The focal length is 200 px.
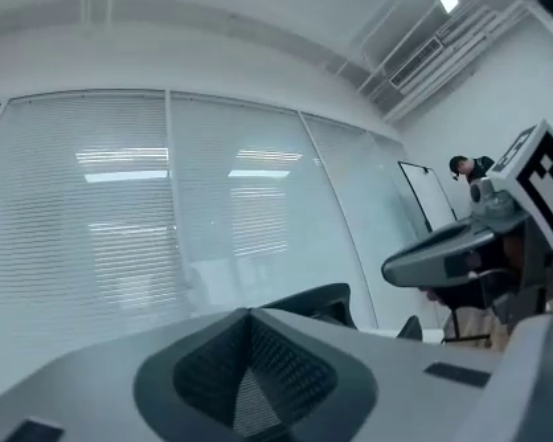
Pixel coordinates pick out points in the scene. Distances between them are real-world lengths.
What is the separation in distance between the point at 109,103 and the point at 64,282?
1.033 m

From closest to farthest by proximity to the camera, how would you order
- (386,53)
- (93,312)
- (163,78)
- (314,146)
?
1. (93,312)
2. (163,78)
3. (314,146)
4. (386,53)

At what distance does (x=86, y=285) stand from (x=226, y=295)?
602mm

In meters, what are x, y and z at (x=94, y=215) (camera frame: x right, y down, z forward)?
(-0.786, -0.017, 0.654)

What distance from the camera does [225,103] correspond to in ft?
4.188

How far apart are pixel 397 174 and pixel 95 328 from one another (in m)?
2.927

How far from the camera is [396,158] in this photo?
2.432 metres

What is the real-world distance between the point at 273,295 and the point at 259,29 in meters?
2.715

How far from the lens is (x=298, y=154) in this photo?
4.733ft

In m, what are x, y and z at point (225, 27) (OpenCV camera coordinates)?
(-0.485, -2.173, 1.614)

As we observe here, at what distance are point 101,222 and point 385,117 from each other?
3.647 metres

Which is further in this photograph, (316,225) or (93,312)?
(316,225)

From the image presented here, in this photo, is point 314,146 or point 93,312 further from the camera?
point 314,146

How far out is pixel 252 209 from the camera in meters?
1.082

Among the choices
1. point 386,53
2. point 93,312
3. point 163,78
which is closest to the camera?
point 93,312

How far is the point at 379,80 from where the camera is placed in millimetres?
2610

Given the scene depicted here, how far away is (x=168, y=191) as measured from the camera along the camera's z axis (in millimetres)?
874

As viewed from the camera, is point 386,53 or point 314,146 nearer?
point 314,146

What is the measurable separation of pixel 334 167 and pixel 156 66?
5.309 ft

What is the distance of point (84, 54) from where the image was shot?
792 millimetres

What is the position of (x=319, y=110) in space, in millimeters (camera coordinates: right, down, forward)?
(461, -1106, 1859)

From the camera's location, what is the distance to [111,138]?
0.788 metres

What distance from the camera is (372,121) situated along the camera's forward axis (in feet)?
8.247
